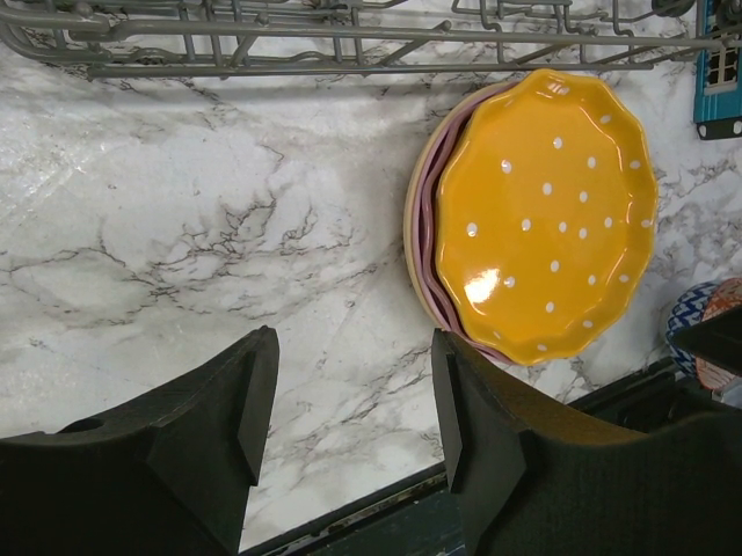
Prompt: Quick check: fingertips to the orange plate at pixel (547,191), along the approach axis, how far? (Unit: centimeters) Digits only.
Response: 17.0

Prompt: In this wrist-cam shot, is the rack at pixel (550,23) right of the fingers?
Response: yep

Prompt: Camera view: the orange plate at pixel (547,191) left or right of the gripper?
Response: right

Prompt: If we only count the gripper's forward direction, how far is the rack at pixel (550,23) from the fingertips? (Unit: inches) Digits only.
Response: 11.9

